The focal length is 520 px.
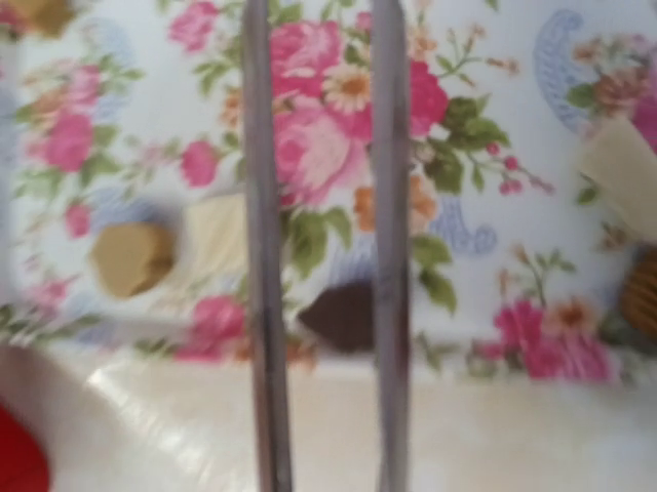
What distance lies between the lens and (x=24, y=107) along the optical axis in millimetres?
188

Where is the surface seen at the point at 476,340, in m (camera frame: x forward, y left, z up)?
(0.154, -0.046, -0.029)

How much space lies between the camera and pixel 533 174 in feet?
0.49

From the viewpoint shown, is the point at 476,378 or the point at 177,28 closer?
the point at 476,378

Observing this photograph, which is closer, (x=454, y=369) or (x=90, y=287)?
(x=454, y=369)

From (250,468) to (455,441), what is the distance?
0.233 feet

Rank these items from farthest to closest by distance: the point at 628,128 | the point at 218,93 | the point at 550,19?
the point at 218,93 > the point at 550,19 > the point at 628,128

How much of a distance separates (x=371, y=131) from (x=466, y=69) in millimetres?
36

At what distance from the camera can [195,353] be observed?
0.16m

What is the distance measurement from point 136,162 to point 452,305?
117 millimetres

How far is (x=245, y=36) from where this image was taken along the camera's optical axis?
16.9 centimetres

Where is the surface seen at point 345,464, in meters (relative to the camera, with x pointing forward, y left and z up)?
(0.168, -0.007, -0.073)

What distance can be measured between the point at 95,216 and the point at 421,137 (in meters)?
0.12

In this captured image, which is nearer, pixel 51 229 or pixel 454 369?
pixel 454 369

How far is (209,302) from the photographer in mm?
173

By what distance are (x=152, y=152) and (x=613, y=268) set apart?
0.509ft

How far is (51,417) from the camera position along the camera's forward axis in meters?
0.19

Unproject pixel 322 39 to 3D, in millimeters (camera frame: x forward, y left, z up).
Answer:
(162, 0, 67)

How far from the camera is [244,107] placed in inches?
6.65

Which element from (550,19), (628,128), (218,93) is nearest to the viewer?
(628,128)

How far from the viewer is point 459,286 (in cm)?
15.6

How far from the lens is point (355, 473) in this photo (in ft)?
0.55
